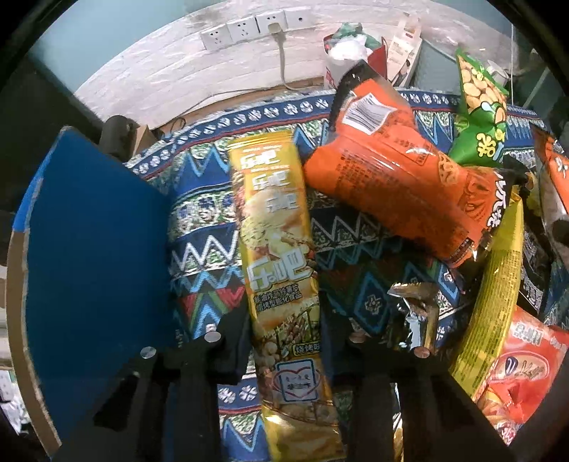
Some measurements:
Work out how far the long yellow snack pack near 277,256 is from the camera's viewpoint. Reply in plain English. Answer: The camera is separated from the long yellow snack pack near 277,256 by 0.106 m.
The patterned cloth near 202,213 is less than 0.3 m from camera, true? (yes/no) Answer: yes
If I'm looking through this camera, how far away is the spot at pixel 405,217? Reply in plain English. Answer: The image puts the spot at pixel 405,217 at a depth of 0.105 m.
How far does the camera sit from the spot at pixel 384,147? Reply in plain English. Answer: From the viewpoint of this photo, the spot at pixel 384,147 is 0.093 m away.
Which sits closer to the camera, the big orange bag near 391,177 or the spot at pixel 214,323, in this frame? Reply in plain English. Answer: Between the big orange bag near 391,177 and the spot at pixel 214,323, the one closer to the camera is the big orange bag near 391,177.
